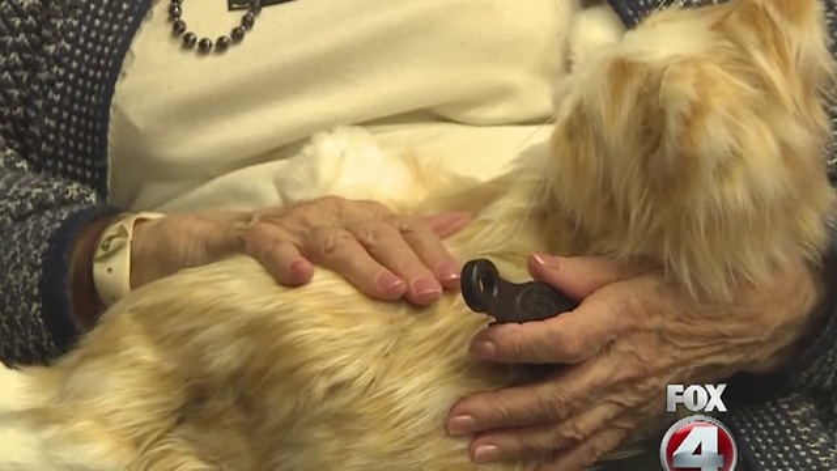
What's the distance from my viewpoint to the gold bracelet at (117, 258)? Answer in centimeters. 102.6 cm
